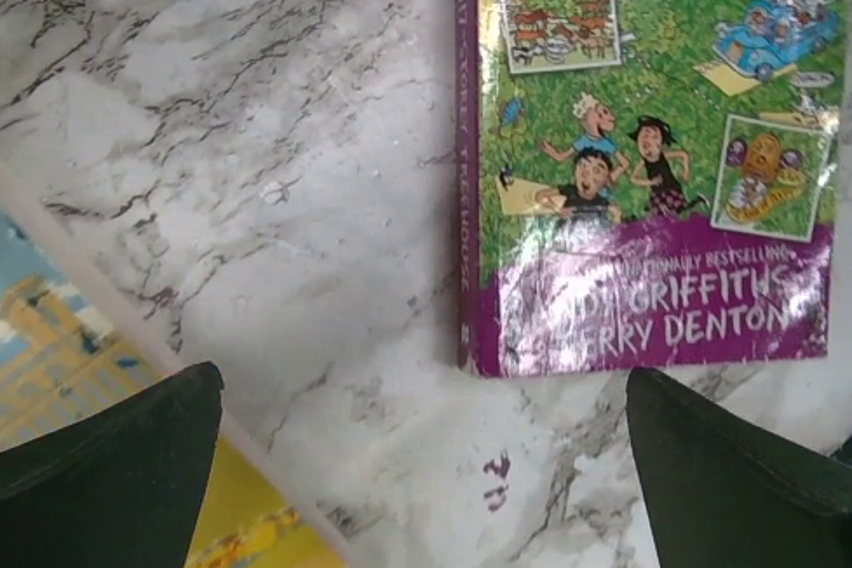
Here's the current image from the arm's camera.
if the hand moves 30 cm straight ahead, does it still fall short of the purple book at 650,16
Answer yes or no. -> No.
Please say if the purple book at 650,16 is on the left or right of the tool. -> Right.
